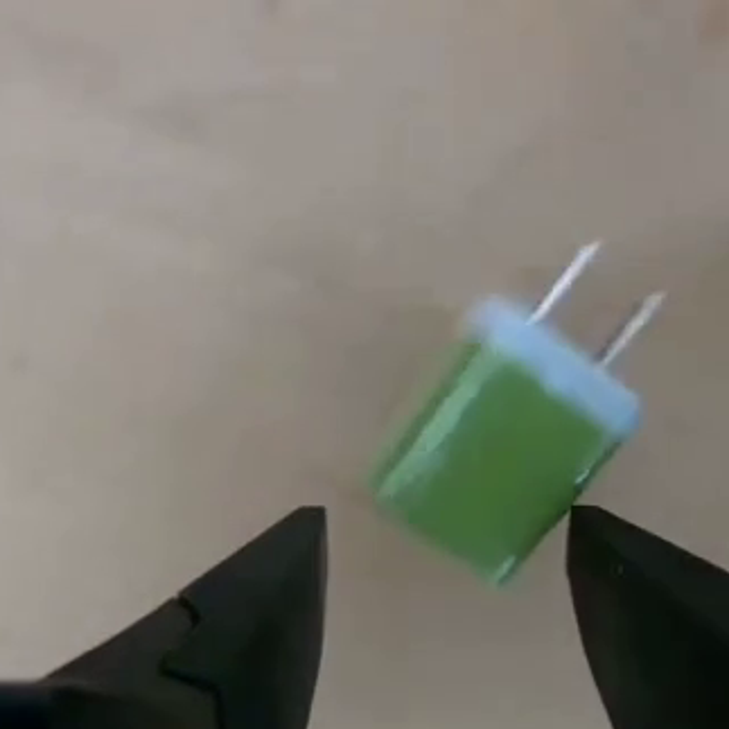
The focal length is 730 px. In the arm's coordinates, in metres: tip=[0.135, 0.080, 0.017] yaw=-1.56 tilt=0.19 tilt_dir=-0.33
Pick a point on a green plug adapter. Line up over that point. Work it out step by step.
Green plug adapter: pixel (504, 443)
Going straight down, the gripper lands at: (443, 528)
Error right in the image ≈ 0.009 m
Error up in the image ≈ 0.014 m
Image right, in the arm's axes = (cos(yaw), sin(yaw)) = (cos(-1.56), sin(-1.56)) = (0.011, -1.000)
Image up, in the arm's axes = (-sin(yaw), cos(yaw)) = (1.000, 0.011)
Move = error right · image right + error up · image up = 0.009 · (0.011, -1.000) + 0.014 · (1.000, 0.011) = (0.014, -0.009) m
New position = tip + move = (0.135, 0.080) + (0.014, -0.009) = (0.149, 0.071) m
Distance to move = √(0.014² + (-0.009)²) = 0.017 m
Lined up before moving (within 0.02 m)? 0.017 < 0.02, so yes
